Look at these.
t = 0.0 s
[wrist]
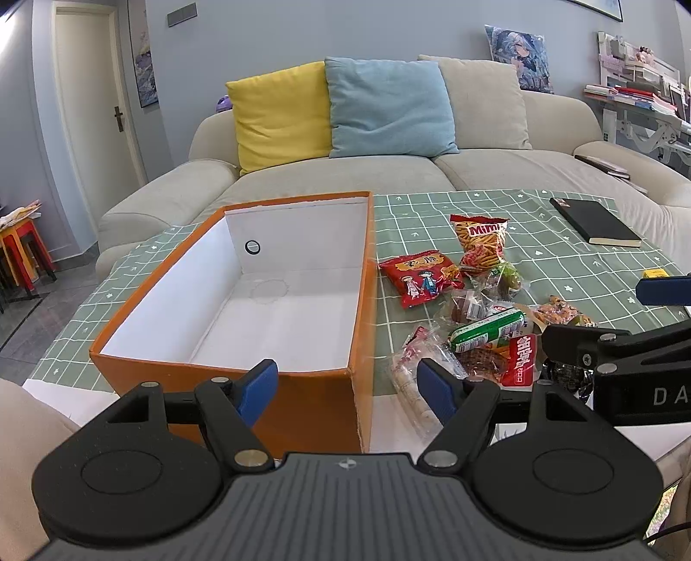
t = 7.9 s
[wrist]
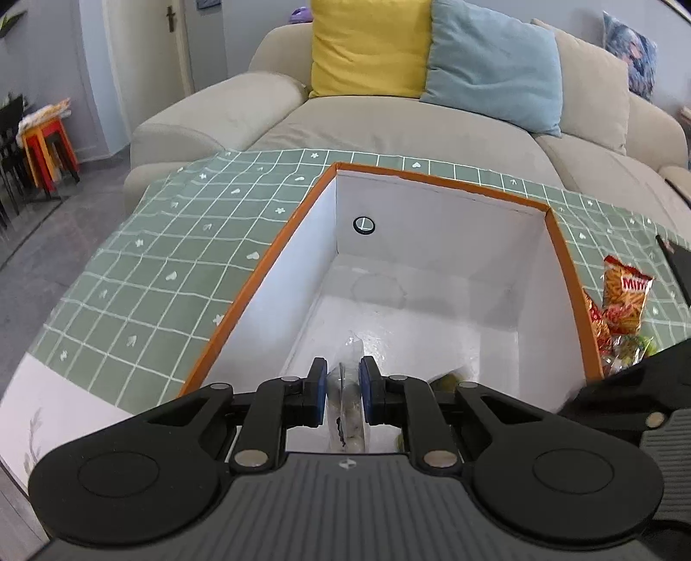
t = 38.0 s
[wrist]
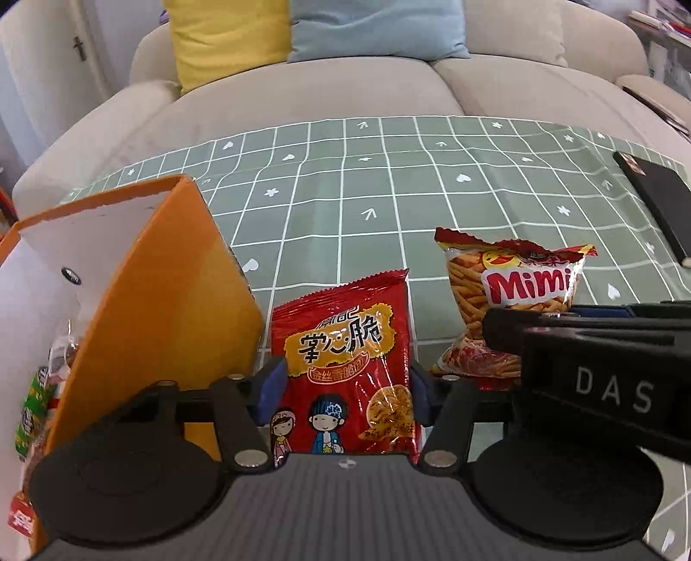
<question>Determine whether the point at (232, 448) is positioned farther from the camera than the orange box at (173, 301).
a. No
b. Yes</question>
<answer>a.</answer>
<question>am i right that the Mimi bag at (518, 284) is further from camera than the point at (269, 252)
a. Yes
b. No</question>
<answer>b.</answer>
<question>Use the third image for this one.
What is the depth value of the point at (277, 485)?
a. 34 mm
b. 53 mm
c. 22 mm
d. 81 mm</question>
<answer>b.</answer>
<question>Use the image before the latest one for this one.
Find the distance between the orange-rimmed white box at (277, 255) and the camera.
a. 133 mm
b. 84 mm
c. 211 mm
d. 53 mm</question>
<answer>c.</answer>
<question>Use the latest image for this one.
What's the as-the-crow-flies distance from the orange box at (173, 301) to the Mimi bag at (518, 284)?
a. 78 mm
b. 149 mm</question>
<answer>b.</answer>
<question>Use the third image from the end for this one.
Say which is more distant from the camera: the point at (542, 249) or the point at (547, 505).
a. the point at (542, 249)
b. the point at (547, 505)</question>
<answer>a.</answer>
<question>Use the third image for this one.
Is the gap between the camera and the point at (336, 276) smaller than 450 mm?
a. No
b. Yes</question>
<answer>b.</answer>
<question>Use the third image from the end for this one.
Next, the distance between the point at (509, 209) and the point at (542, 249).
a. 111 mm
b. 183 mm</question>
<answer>b.</answer>
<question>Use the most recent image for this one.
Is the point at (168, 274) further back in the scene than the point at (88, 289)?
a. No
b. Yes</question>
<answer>a.</answer>
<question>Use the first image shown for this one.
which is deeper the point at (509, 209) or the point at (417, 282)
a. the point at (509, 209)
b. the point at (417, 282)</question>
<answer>a.</answer>
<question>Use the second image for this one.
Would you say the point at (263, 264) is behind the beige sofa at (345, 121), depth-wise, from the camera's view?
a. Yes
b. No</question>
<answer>b.</answer>
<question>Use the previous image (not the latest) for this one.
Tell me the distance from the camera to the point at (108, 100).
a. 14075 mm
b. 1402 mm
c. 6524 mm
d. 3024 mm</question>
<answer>b.</answer>
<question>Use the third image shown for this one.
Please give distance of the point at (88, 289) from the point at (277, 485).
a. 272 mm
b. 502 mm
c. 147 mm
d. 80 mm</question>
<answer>a.</answer>
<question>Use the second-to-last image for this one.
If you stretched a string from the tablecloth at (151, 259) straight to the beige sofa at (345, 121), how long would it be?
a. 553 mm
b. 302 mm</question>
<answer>a.</answer>
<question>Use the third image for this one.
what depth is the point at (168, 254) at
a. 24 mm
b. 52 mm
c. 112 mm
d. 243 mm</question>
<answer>c.</answer>
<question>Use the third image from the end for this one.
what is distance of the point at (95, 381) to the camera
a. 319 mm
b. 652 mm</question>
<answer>a.</answer>
